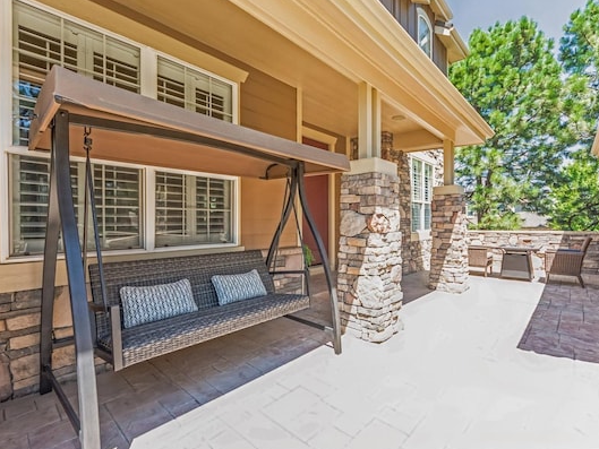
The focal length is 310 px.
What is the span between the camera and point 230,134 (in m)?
2.18

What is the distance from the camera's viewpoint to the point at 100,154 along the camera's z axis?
2.87m

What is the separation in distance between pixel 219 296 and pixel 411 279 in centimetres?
490

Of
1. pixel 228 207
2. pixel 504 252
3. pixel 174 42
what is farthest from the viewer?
pixel 504 252

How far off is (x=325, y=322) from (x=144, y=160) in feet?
8.99

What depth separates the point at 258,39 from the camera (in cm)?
328

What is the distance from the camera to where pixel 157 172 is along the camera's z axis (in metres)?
3.41

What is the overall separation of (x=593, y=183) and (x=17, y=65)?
603 inches

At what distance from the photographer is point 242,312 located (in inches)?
114

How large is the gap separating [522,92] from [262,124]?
12.5 metres

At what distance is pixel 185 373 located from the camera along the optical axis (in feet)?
9.59

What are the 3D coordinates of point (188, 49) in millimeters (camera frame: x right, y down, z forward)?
(-1188, -1897, 3433)

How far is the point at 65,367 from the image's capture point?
2820 millimetres

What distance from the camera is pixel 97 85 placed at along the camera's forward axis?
66.2 inches

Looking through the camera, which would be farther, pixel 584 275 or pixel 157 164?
pixel 584 275

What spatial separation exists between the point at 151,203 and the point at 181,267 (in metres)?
0.74

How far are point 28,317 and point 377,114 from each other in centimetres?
379

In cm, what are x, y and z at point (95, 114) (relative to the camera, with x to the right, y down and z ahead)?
(-126, -68, 201)

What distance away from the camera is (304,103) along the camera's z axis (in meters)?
5.06

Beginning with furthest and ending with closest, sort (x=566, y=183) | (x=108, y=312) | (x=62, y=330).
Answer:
(x=566, y=183) → (x=62, y=330) → (x=108, y=312)

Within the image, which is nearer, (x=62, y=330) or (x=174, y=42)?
(x=62, y=330)

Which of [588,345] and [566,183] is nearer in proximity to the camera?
[588,345]

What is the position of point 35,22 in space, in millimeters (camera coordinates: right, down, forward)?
(-2155, -1666, 2679)
